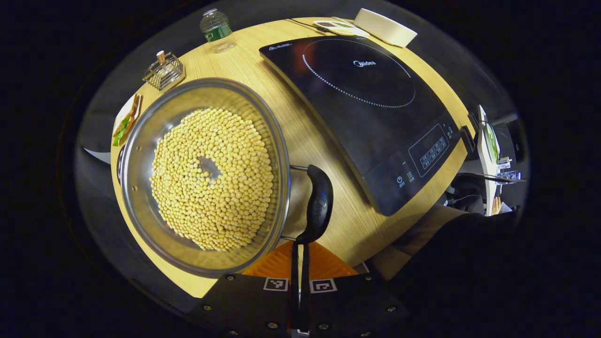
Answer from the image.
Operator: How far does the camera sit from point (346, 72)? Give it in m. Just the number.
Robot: 0.149
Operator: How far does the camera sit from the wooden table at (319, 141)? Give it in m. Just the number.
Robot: 0.184
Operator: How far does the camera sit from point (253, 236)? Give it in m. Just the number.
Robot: 0.167
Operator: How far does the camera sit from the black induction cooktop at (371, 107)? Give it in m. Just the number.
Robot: 0.147
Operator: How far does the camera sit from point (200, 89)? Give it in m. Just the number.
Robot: 0.132
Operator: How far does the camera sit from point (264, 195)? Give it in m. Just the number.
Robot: 0.171
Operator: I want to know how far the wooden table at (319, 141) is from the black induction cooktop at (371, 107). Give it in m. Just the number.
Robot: 0.082
